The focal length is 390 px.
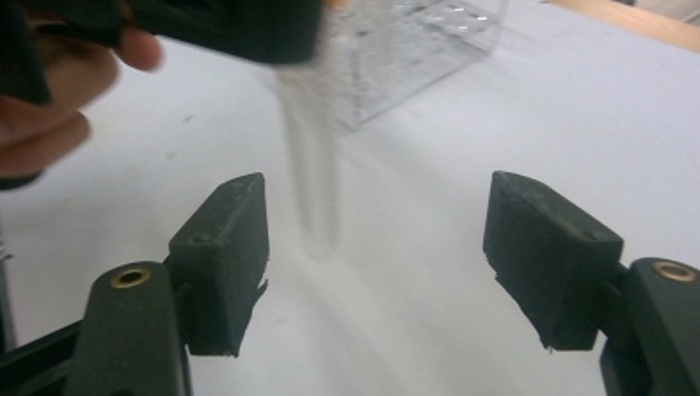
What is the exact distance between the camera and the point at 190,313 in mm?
72

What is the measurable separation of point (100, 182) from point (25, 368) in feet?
0.735

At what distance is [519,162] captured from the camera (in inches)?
9.68

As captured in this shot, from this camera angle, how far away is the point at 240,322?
7.9cm

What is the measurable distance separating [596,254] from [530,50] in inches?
12.51

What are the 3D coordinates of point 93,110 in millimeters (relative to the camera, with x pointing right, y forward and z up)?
(-203, 304, 69)

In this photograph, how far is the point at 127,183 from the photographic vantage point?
0.248 meters

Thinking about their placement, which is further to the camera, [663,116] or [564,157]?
[663,116]

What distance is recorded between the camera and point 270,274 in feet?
0.657

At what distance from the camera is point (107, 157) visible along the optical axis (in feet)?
0.874

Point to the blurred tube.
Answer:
(311, 169)

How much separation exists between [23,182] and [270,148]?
0.438 feet

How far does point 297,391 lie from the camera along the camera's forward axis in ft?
0.532

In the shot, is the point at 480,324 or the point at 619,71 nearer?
the point at 480,324

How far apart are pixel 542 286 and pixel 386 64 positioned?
0.210 metres

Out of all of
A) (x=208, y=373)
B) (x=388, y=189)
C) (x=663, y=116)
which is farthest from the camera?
(x=663, y=116)

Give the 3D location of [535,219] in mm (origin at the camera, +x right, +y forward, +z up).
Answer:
(40, 82, -5)

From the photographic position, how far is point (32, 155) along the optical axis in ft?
0.556
